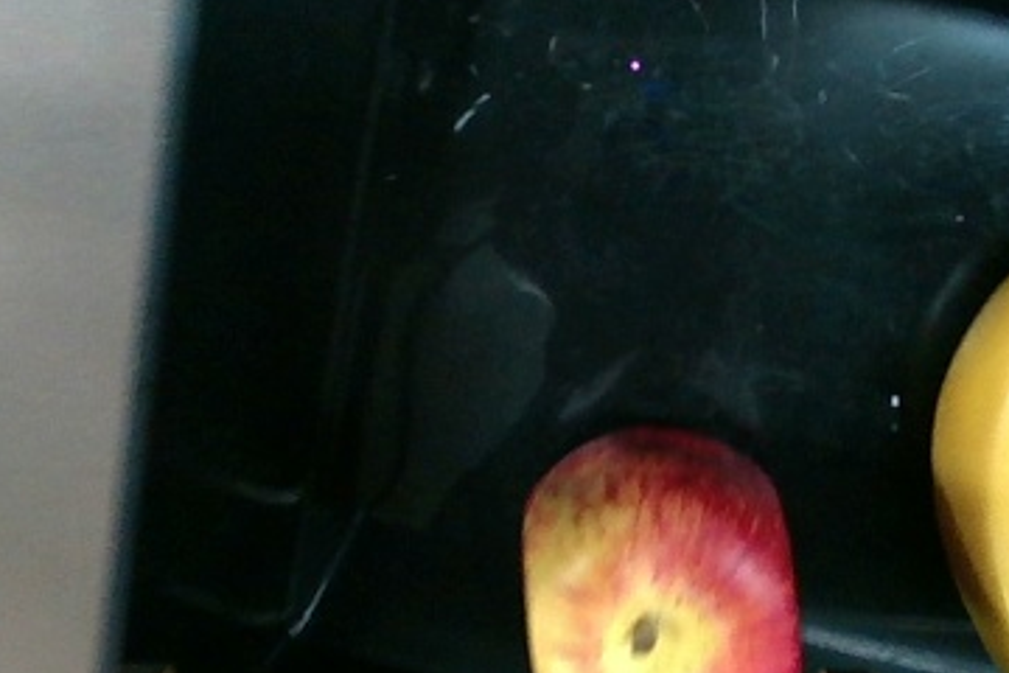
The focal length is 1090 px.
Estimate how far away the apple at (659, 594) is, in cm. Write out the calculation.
Real size ≈ 6.0 cm
Edge pixels: (526, 604), (797, 585)
Size in the image = √((797 − 526)² + (604 − 585)²) = 272 px
Distance = focal length × real size / size in the image = 1090 × 6.0 / 272 = 24.0 cm
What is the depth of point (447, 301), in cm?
29.1
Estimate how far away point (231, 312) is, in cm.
22.9
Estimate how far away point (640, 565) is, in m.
0.233
